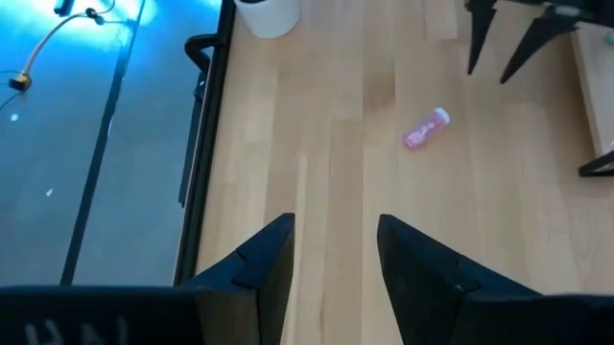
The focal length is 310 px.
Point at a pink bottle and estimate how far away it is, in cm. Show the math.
Position in the image: (437, 120)
Edges: (407, 146), (446, 112)
Size in the image = √((446 - 407)² + (146 - 112)²) = 52 px
True size ≈ 6.6 cm
Depth = focal length × true size / size in the image = 310 × 6.6 / 52 = 39.3 cm
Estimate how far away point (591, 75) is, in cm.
35.8
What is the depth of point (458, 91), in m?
0.438
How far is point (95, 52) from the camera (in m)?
1.964
